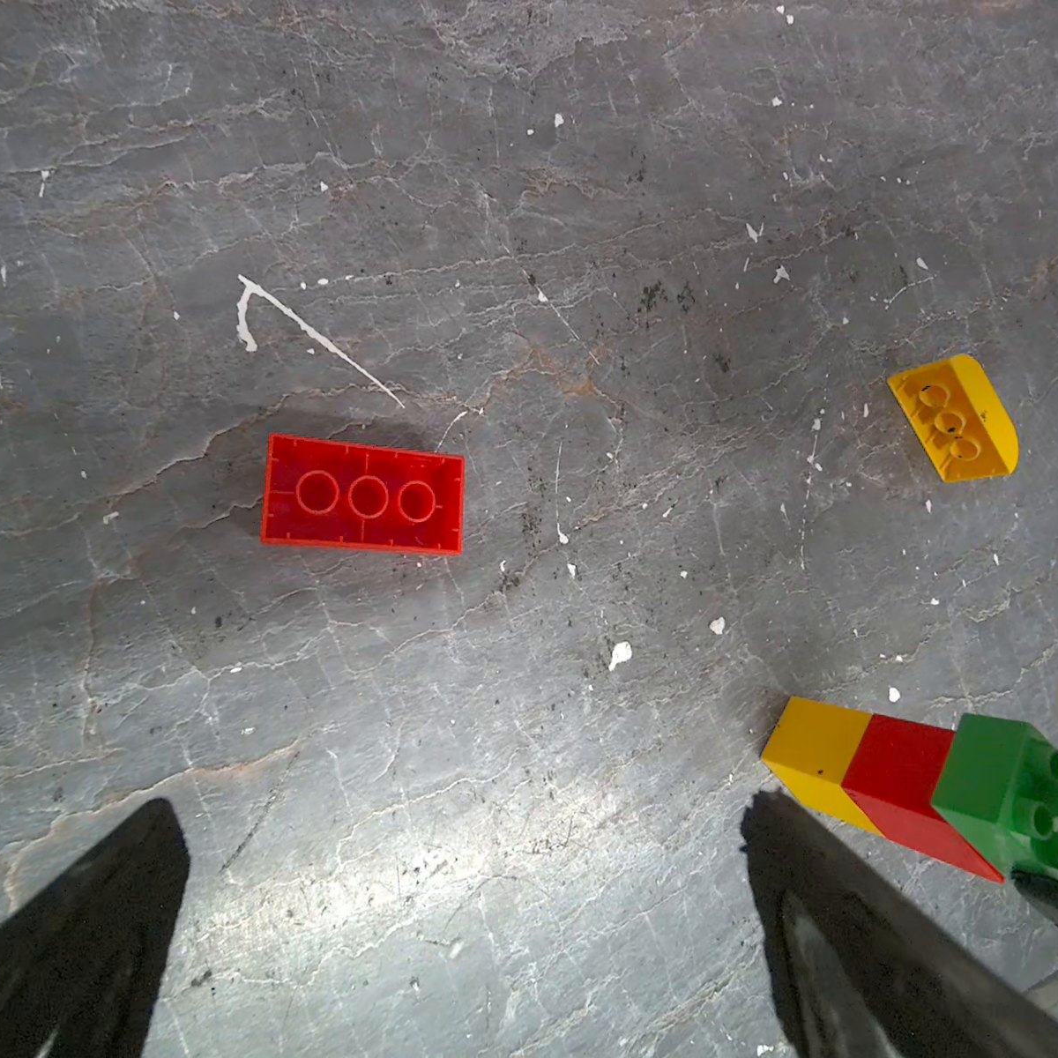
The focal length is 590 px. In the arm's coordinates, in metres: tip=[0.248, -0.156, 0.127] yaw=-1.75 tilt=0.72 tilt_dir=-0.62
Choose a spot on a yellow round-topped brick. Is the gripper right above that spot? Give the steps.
Yellow round-topped brick: at (952, 420)
Spot straight below the gripper: (349, 722)
Gap right in the picture ≈ 0.302 m
Gap up in the picture ≈ 0.125 m
Picture right, in the arm's axes = (cos(yaw), sin(yaw)) = (cos(-1.75), sin(-1.75)) = (-0.178, -0.984)
Picture up, in the arm's axes = (-sin(yaw), cos(yaw)) = (0.984, -0.178)
Move = gap right × picture right + gap up × picture up = 0.302 × (-0.178, -0.984) + 0.125 × (0.984, -0.178) = (0.069, -0.319) m
New position = tip + move = (0.248, -0.156) + (0.069, -0.319) = (0.317, -0.475) m
Length of the move = √(0.069² + (-0.319)²) = 0.326 m
Lined up (within 0.02 m)? 0.326 ≥ 0.02, so no
